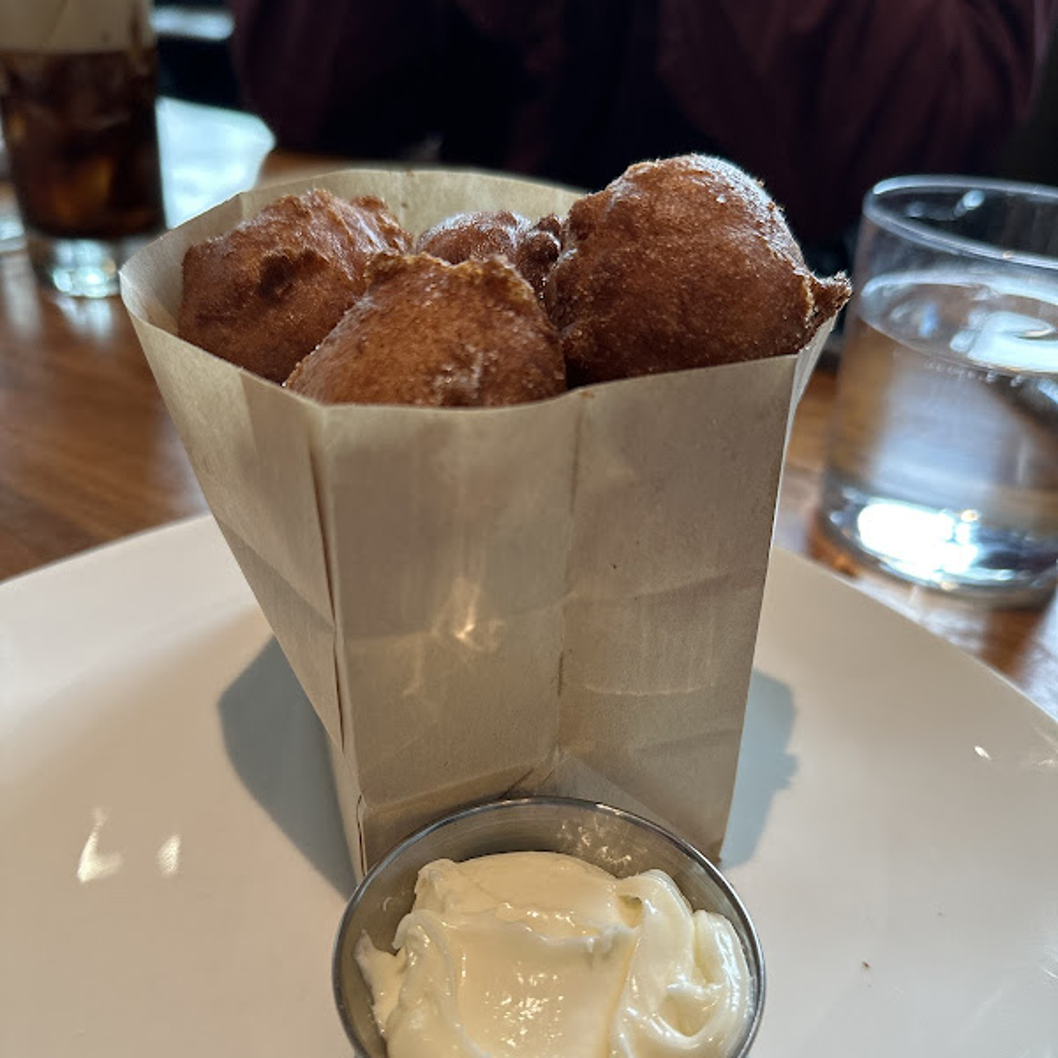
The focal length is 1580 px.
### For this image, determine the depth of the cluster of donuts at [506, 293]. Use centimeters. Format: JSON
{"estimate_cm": 26}

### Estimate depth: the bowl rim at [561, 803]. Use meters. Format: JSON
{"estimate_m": 0.28}

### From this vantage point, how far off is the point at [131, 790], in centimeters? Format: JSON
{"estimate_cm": 30}

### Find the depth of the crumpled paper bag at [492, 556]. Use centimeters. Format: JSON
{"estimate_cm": 25}

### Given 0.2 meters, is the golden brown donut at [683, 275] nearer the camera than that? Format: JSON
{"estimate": false}

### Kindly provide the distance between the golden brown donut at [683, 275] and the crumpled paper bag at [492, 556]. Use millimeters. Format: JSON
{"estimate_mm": 59}

